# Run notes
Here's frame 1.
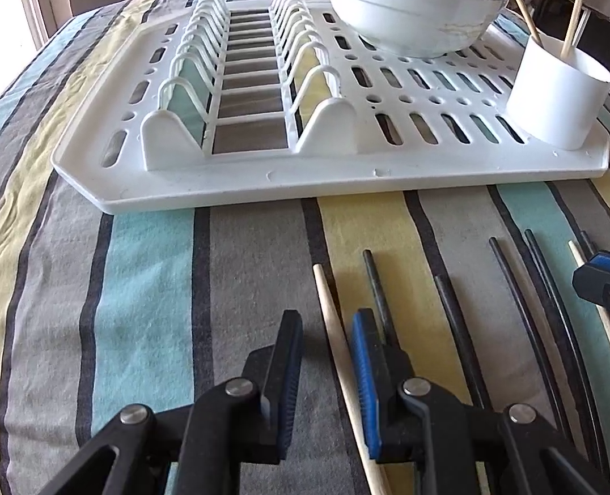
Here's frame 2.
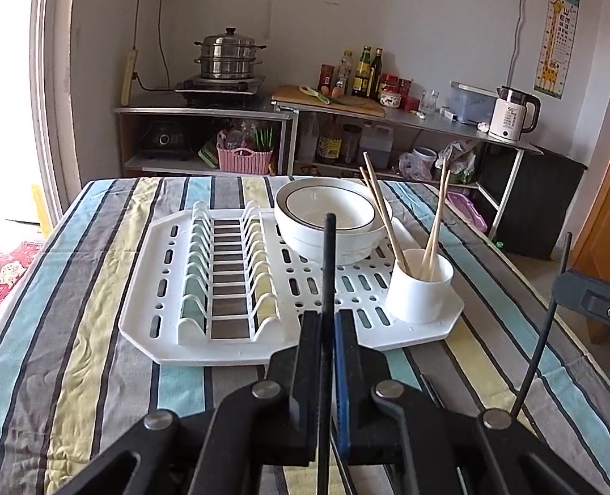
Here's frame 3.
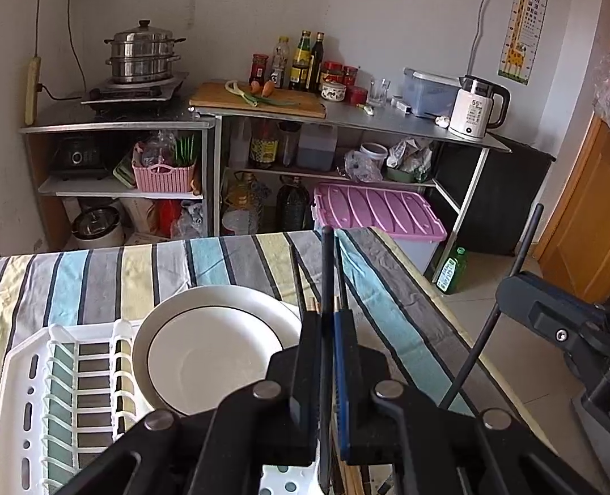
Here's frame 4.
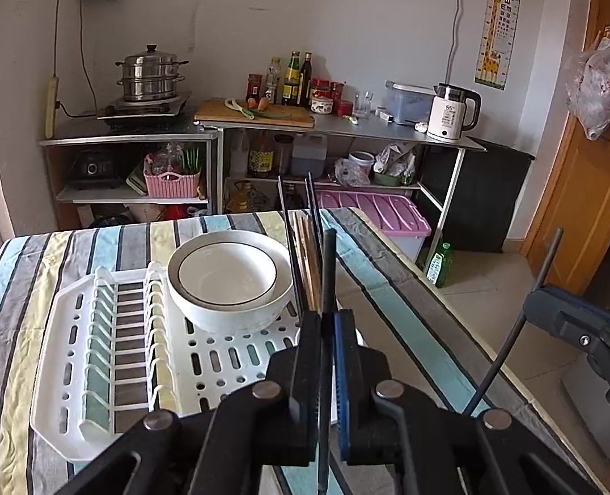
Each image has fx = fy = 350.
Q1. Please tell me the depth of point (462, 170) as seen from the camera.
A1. 169.4 cm

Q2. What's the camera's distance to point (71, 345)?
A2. 34.7 cm

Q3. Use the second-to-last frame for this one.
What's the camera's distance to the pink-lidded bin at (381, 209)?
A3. 143.5 cm

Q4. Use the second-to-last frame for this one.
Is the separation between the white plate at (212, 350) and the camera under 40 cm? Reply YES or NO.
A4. YES

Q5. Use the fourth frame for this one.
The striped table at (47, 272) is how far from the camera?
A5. 45.2 cm

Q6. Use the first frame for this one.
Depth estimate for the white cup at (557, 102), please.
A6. 16.3 cm

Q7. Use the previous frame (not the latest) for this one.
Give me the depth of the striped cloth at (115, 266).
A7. 43.2 cm

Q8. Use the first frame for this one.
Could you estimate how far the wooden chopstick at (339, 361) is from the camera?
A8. 12.3 cm

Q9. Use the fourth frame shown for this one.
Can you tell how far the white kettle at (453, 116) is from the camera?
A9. 124.9 cm

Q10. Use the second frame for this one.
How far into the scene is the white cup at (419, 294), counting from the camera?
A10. 35.3 cm

